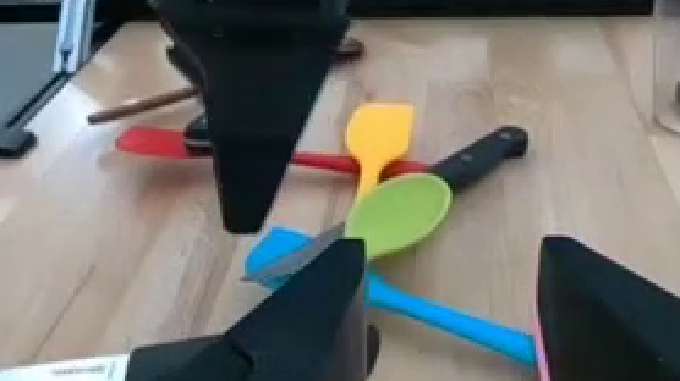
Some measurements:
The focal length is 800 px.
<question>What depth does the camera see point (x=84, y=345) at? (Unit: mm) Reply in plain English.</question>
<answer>Maybe 368 mm.</answer>
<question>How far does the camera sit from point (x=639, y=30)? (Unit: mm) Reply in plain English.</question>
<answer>That's 629 mm.</answer>
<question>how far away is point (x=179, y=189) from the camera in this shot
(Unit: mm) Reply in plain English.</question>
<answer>Depth: 472 mm.</answer>
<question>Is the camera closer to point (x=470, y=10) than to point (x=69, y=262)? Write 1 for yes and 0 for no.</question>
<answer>0</answer>
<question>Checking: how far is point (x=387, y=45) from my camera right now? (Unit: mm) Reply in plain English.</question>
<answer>633 mm or so.</answer>
